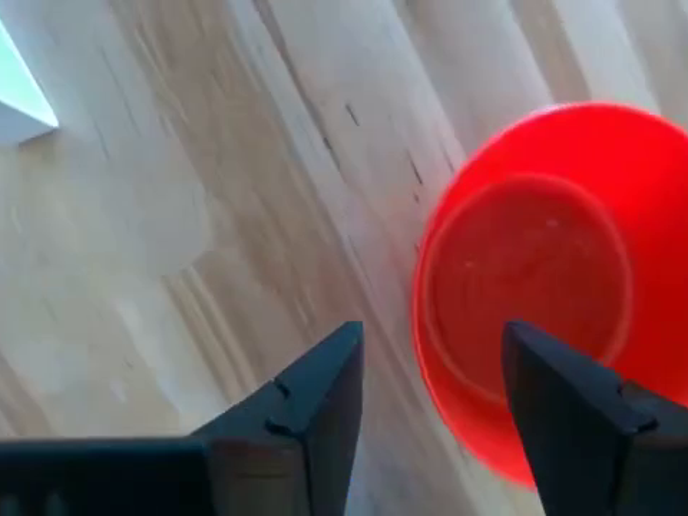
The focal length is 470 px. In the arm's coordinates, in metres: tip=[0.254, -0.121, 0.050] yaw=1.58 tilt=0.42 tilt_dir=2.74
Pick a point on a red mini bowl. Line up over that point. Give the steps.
Red mini bowl: pixel (591, 237)
Going straight down, the gripper lands at: (394, 314)
Offset right in the image ~ 0.076 m
Offset up in the image ~ 0.028 m
Image right, in the arm's axes = (cos(yaw), sin(yaw)) = (cos(1.58), sin(1.58)) = (-0.009, 1.000)
Image up, in the arm's axes = (-sin(yaw), cos(yaw)) = (-1.000, -0.009)
Move = offset right * image right + offset up * image up = 0.076 * (-0.009, 1.000) + 0.028 * (-1.000, -0.009) = (-0.029, 0.076) m
New position = tip + move = (0.254, -0.121) + (-0.029, 0.076) = (0.225, -0.045) m
Distance to move = sqrt((-0.029)**2 + 0.076**2) = 0.081 m
Lined up to begin with (within 0.02 m)? 0.081 >= 0.02, so no
